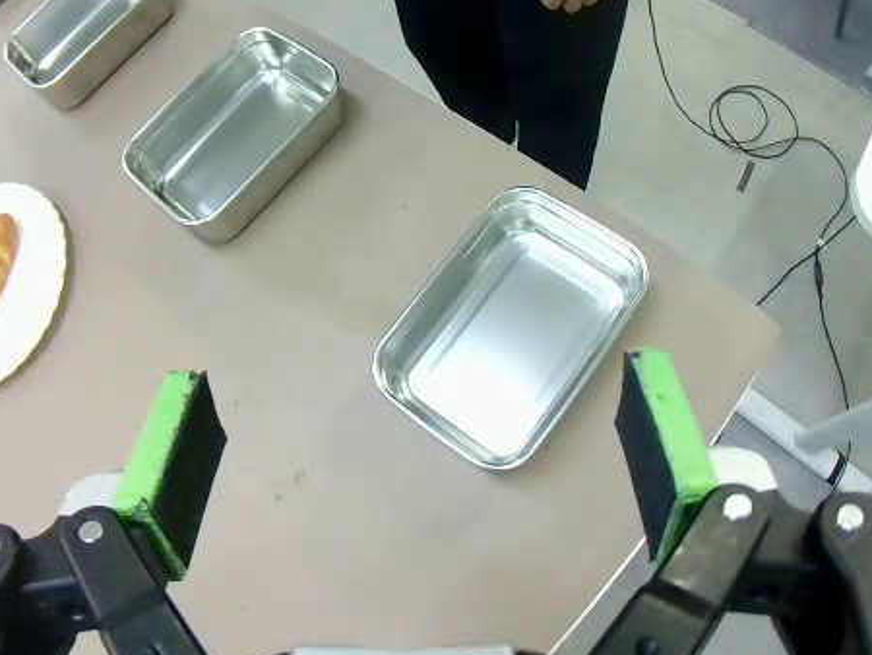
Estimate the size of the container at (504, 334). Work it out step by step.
Real span ~ 18.4 cm
Opposite edges: (432, 431), (590, 220)
Span in pixels = sqrt((590 - 432)**2 + (431 - 220)**2) = 264 px
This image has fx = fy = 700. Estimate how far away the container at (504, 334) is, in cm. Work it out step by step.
Depth = focal length * real span / span in pixels = 700 * 18.4 / 264 = 48.8 cm
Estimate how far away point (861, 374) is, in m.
1.184
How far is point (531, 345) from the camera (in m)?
0.497
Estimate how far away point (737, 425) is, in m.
1.200
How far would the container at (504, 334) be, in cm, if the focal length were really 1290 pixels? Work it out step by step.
Depth = focal length * real span / span in pixels = 1290 * 18.4 / 264 = 89.9 cm
